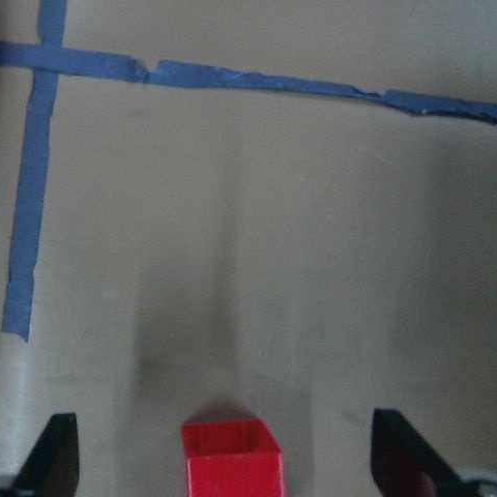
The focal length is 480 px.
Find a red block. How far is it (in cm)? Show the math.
Location: (233, 456)
Edge pixels: (186, 463), (281, 457)
Apparent size = sqrt((281 - 186)**2 + (463 - 457)**2) = 95 px
Actual size ~ 3.0 cm
Depth = focal length * actual size / apparent size = 480 * 3.0 / 95 = 15.2 cm
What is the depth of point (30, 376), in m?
0.179
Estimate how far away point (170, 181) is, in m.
0.182
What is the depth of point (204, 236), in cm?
18.3
